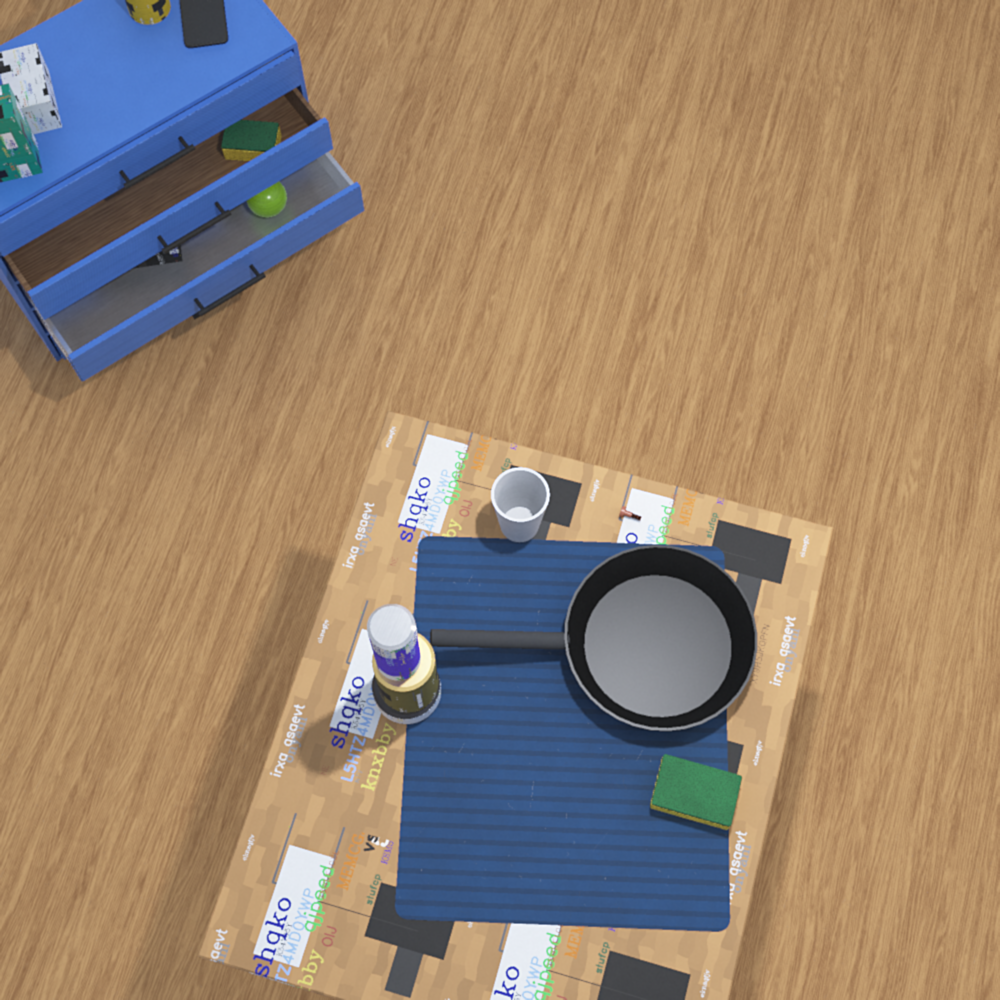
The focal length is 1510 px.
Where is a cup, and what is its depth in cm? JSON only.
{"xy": [520, 502], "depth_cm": 197.8}
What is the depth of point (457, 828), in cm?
183.9
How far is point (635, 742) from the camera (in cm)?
187.7
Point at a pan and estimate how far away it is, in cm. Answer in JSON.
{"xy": [648, 637], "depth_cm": 192.3}
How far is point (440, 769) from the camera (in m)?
1.866
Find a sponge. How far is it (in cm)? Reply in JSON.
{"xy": [696, 792], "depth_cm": 182.6}
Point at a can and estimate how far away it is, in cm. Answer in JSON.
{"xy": [394, 641], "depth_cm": 163.7}
